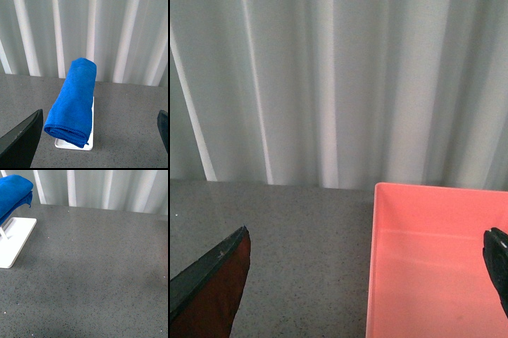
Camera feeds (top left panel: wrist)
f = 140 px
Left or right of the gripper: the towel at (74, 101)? Left, no doubt.
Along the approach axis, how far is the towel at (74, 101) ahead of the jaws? Close to 7.0in.
